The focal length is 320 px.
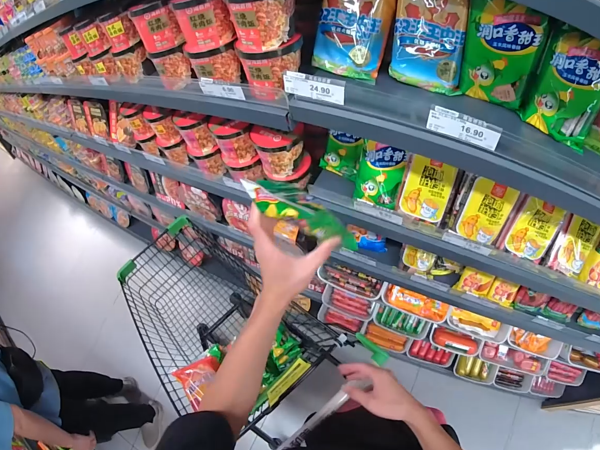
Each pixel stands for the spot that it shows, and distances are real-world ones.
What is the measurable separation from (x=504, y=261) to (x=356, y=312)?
737 mm

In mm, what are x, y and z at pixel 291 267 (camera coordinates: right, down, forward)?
(-12, 58, 439)

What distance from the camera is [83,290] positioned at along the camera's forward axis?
1.921 metres

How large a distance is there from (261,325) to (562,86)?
1.900 feet

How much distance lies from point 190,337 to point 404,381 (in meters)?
1.049

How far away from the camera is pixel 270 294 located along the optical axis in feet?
1.501

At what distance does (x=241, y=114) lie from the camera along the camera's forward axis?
0.574 meters

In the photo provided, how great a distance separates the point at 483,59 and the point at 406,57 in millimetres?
122

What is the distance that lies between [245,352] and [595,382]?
1354mm

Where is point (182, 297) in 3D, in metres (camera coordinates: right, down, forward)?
(-0.482, 0.290, 1.225)

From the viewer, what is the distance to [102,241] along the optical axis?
6.279 ft

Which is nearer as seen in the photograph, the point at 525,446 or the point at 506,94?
the point at 506,94

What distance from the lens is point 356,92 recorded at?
1.491ft

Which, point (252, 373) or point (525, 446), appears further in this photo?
point (525, 446)

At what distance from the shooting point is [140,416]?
4.206 ft

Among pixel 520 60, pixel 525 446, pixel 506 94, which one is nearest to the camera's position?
pixel 520 60

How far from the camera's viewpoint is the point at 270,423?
4.184 ft

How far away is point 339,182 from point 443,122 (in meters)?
0.318

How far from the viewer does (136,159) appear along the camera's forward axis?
3.253 feet

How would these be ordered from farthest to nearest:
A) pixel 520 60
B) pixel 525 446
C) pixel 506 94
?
pixel 525 446
pixel 506 94
pixel 520 60

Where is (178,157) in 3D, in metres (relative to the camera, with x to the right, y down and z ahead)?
(-0.345, -0.189, 0.844)

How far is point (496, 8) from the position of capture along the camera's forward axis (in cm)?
30.8

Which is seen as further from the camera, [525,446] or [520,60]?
[525,446]
